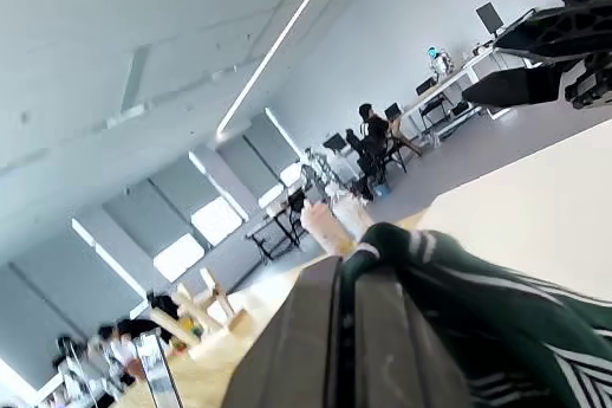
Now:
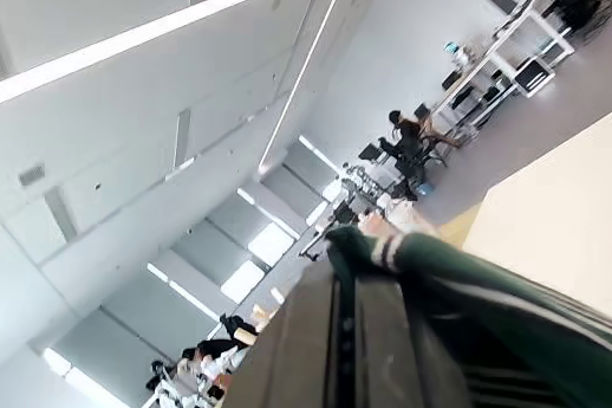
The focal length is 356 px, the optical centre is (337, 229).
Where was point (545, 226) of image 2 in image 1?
[480, 240]
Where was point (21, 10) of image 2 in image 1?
out of view
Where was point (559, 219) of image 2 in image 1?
[494, 235]
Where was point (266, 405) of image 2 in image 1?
on the gripper
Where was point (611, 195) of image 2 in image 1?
[546, 220]
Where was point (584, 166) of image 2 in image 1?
[527, 188]
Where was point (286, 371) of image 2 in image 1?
on the gripper
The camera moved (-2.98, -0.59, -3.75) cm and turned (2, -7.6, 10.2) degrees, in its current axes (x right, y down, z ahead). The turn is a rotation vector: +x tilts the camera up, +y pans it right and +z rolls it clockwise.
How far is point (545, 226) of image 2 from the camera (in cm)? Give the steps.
In image 1: (480, 240)
Lens distortion: small
With the camera's turn undone = (480, 240) rotated by (-2, 7.6, -10.2) degrees = (539, 222)
Shift in x = 539 - 545 = -6 px, too small to triangulate
Depth ≈ 56.7 cm
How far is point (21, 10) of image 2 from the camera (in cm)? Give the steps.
In image 1: out of view, so can't triangulate
Depth ≈ 181.4 cm
